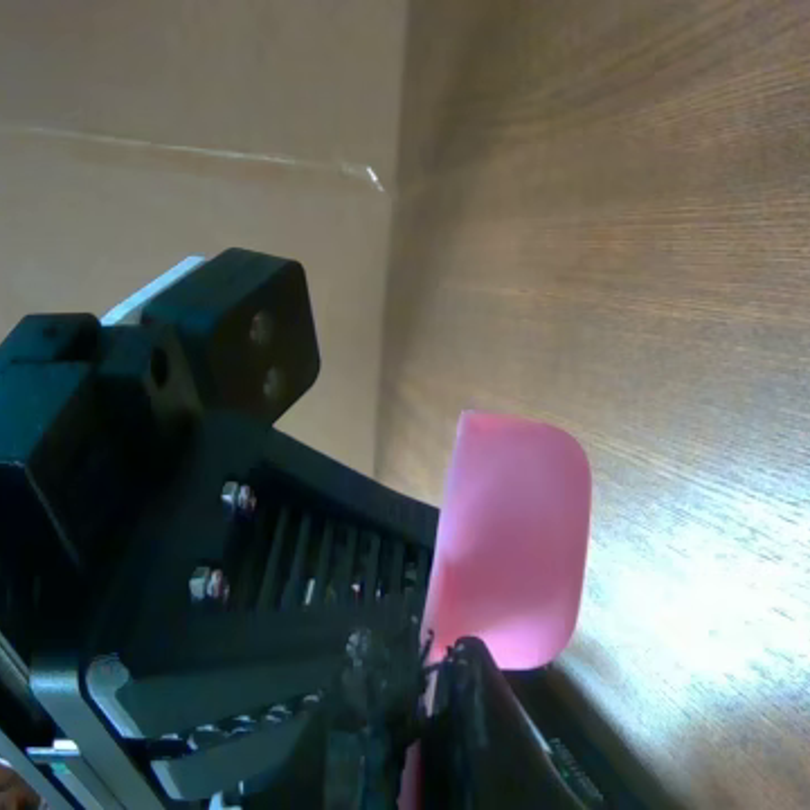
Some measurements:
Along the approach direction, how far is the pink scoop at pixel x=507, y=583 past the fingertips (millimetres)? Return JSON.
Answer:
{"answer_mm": 13}
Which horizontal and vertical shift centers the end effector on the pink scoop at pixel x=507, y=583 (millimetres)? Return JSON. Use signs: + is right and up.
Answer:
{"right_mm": 11, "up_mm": 4}
